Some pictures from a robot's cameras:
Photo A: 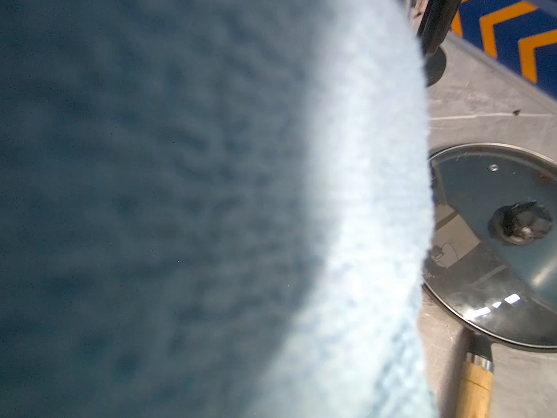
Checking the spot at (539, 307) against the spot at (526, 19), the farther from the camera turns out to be the spot at (526, 19).
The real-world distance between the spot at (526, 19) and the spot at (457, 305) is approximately 485 mm.
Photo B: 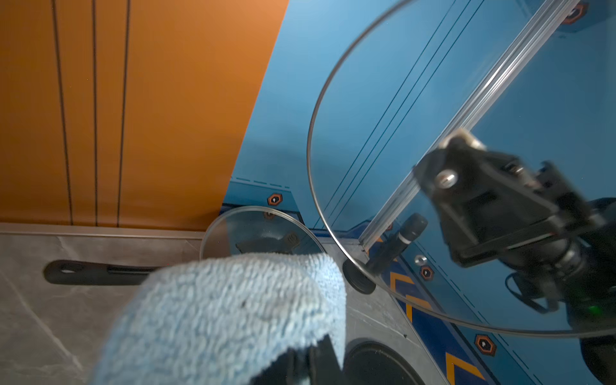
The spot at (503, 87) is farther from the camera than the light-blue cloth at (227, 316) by 522 mm.
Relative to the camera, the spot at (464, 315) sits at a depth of 596 mm.
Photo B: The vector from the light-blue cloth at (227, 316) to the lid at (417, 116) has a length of 679 mm.
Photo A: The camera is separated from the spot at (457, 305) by 307 mm.
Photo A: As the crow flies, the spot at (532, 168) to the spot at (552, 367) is 237 mm.
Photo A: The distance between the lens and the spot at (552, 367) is 286 mm.
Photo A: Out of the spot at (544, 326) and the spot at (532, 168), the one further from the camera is the spot at (532, 168).
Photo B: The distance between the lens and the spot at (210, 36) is 340 mm.
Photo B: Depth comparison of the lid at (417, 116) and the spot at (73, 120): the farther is the lid at (417, 116).
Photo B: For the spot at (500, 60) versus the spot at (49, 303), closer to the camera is the spot at (49, 303).
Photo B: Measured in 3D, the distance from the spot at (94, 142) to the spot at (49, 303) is 243 mm.
